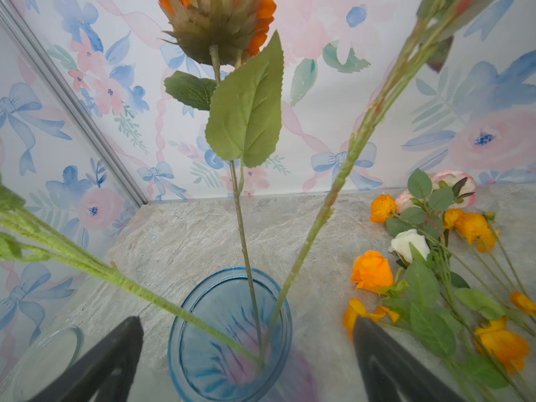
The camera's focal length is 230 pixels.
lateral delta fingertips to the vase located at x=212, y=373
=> Roughly 2.7 centimetres to the left.
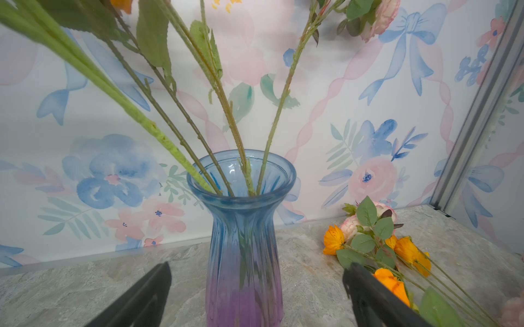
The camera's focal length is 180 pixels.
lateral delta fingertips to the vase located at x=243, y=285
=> Roughly 1.5 centimetres to the left.
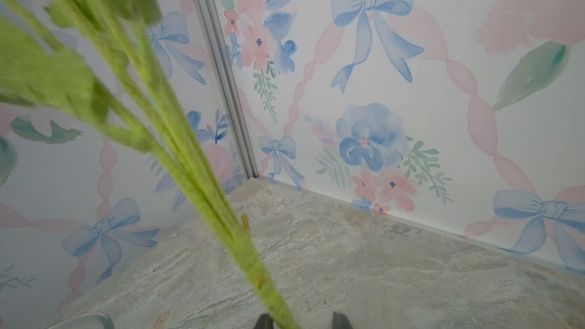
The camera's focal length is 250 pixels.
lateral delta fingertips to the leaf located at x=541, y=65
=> Roughly 30.6 centimetres to the right.
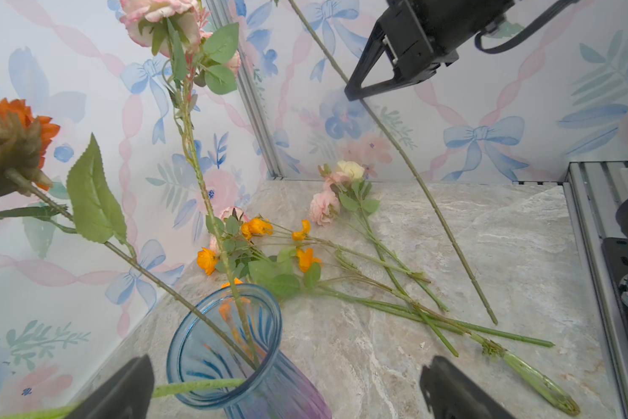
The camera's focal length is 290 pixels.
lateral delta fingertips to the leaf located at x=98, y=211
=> Roughly 16.2 centimetres to the left.
